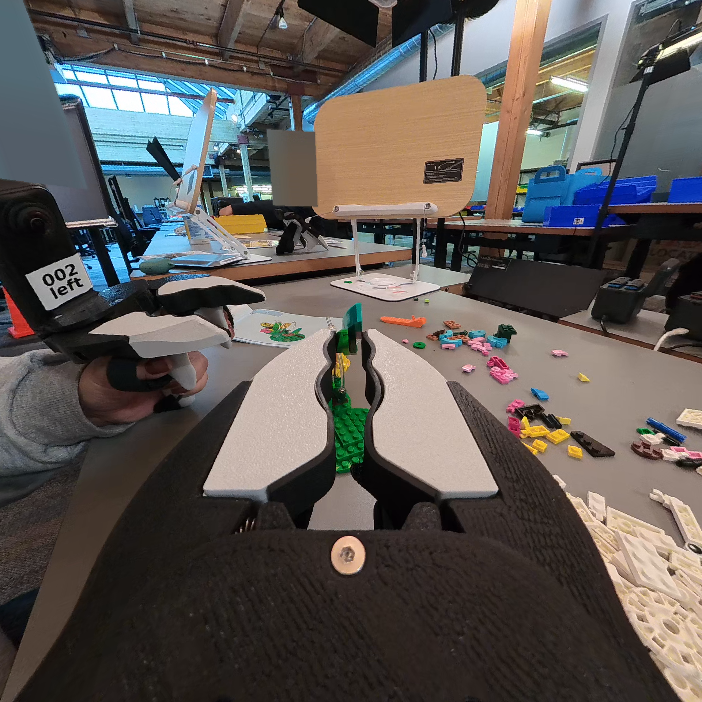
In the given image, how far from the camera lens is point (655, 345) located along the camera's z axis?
37.4cm

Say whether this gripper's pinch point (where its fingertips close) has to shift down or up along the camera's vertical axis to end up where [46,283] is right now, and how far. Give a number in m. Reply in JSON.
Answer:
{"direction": "up", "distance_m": 0.039}

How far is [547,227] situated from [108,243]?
4535mm

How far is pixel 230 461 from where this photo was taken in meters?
0.07

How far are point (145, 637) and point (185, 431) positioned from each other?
0.24 meters

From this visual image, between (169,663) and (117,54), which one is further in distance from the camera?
(117,54)

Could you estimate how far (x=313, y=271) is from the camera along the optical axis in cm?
82.5

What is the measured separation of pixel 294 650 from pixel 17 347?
11.039ft

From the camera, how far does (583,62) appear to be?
312.2 cm

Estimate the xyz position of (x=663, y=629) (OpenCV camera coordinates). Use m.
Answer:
(0.126, 0.112, 0.119)

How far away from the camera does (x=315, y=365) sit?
0.10m

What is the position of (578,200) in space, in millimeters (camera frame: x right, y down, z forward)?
(1339, -886, 1730)

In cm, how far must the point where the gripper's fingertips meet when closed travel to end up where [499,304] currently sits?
58.7

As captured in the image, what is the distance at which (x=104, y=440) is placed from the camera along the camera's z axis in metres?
0.24

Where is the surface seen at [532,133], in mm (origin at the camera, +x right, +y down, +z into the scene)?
(2261, -2702, 3661)

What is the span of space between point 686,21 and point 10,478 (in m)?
4.85

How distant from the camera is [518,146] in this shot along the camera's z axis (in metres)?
2.48

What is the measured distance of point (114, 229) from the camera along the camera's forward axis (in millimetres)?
2928

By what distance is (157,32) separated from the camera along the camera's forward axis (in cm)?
441.2

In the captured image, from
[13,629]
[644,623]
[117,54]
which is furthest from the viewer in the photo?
[117,54]

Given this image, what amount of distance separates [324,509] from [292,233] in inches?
33.23

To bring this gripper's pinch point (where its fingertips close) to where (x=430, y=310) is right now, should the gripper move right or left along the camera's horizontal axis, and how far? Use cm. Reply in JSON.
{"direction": "right", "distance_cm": 14.2}

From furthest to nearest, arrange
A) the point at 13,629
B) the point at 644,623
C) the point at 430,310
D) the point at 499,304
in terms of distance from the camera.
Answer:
the point at 499,304
the point at 430,310
the point at 13,629
the point at 644,623

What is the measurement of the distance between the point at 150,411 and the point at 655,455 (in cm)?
40.1

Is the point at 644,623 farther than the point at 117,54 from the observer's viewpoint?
No

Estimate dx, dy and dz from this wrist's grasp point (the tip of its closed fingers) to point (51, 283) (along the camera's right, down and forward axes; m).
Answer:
(-0.213, -0.040, 0.065)

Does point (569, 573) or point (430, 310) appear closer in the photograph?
point (569, 573)
